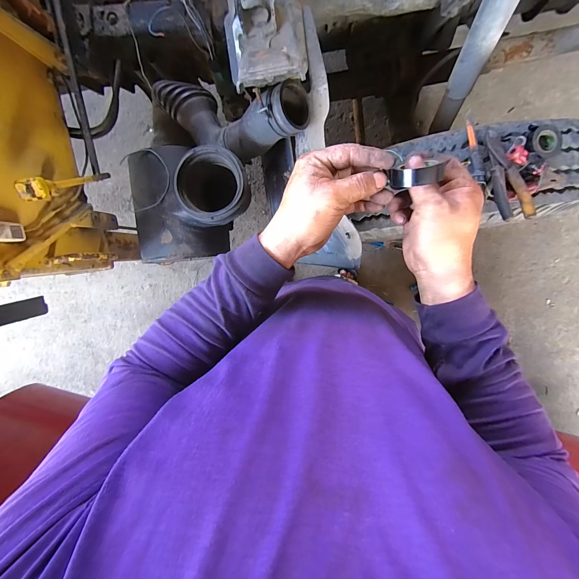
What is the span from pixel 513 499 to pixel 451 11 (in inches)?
31.75

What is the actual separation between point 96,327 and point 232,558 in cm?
151.7

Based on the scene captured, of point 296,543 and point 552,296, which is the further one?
point 552,296

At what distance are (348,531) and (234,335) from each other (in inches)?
8.25

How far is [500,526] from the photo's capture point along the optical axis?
0.171 meters

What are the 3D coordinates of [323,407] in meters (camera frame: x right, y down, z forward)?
(0.028, 0.095, 0.225)

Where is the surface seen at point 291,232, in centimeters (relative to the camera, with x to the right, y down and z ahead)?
(0.2, -5.8, 28.4)

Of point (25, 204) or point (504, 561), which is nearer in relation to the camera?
point (504, 561)

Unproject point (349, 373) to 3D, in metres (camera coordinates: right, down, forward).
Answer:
(0.057, 0.079, 0.264)

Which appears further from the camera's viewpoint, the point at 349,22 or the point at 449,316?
the point at 349,22

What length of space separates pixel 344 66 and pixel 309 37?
36.3cm

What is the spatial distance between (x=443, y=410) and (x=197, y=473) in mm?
205

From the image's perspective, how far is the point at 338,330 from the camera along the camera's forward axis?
30.1 centimetres

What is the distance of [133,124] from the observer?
1.242 meters

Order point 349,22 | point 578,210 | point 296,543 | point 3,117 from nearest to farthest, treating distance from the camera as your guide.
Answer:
point 296,543 → point 3,117 → point 349,22 → point 578,210

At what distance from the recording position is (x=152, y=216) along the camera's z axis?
0.678 meters

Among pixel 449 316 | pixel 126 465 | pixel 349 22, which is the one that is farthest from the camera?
pixel 349 22

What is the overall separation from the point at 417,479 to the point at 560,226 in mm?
1393

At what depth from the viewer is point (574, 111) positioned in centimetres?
101.8

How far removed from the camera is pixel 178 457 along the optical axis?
18.2 centimetres

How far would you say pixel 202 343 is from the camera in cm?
31.9

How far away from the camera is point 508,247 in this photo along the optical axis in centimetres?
116.5

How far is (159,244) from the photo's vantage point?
684 mm
